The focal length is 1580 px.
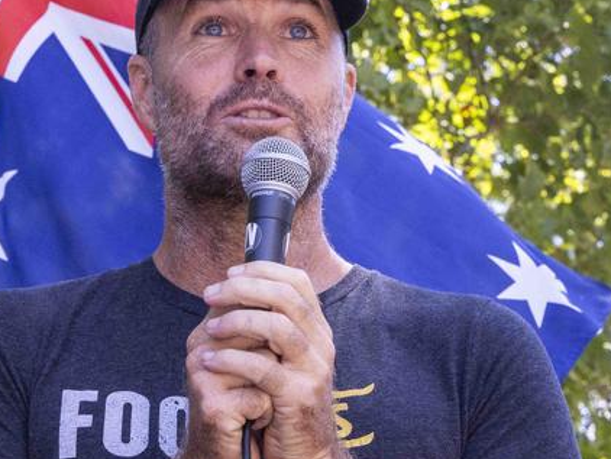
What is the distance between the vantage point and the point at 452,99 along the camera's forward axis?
8289 millimetres

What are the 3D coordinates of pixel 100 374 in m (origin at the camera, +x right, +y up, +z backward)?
(-0.36, -0.25, -2.76)

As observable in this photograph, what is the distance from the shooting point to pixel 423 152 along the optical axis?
4958 millimetres

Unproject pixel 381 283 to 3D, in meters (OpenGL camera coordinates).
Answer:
(0.15, -0.10, -3.03)

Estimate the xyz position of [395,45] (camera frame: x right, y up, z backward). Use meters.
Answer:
(0.44, 0.89, -7.70)

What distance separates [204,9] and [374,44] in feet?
14.6

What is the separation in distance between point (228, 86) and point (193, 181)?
193 mm

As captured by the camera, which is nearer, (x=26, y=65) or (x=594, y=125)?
(x=26, y=65)

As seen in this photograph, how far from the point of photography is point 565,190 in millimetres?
7985

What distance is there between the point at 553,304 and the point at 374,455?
2.16 meters

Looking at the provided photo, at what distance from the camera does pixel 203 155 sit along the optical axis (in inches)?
116

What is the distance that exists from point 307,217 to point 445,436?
0.58 m

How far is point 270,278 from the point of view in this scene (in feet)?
6.84

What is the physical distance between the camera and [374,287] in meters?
3.01

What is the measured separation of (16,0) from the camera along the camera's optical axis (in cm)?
486

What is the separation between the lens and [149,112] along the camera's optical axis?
11.0 ft

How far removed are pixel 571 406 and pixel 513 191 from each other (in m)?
1.19

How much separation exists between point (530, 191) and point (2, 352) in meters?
4.89

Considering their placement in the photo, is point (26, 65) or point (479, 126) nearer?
point (26, 65)

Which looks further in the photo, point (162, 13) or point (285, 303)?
point (162, 13)

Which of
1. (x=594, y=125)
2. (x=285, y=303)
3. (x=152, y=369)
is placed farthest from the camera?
(x=594, y=125)

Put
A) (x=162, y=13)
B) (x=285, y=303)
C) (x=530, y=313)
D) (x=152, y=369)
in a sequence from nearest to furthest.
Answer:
1. (x=285, y=303)
2. (x=152, y=369)
3. (x=162, y=13)
4. (x=530, y=313)

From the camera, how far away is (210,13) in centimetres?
318
